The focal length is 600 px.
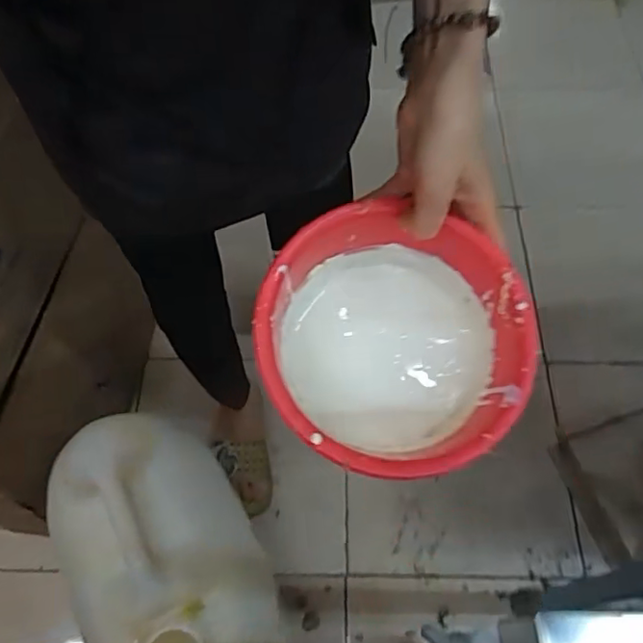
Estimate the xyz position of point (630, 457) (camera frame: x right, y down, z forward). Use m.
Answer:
(0.563, 0.248, 1.097)

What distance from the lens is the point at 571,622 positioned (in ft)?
0.989

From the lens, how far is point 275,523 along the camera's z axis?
1.051 m

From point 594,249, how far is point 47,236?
1388 mm

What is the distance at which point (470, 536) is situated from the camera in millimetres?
1051

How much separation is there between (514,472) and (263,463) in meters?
0.464

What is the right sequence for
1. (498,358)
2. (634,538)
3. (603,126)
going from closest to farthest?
1. (498,358)
2. (634,538)
3. (603,126)

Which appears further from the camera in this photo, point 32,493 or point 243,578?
point 32,493

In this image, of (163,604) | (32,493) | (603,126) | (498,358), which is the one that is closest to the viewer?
(498,358)

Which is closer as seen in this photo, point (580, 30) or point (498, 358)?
point (498, 358)

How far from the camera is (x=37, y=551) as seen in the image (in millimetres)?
1009

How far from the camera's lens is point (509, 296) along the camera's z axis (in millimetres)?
435

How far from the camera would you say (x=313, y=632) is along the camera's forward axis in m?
0.969

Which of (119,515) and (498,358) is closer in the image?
(498,358)

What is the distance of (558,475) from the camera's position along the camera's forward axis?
43.56 inches

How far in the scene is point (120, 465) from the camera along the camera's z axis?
2.144 feet

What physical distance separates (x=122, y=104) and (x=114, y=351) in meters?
0.583

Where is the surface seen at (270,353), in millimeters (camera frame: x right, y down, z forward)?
(-34, 22, 402)

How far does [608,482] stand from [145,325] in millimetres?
896

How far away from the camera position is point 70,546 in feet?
2.154

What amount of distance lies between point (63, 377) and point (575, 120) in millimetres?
1545

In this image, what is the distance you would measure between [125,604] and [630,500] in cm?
86.7

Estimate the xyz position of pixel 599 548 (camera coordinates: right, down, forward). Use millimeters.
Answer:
(475, 388, 1029)
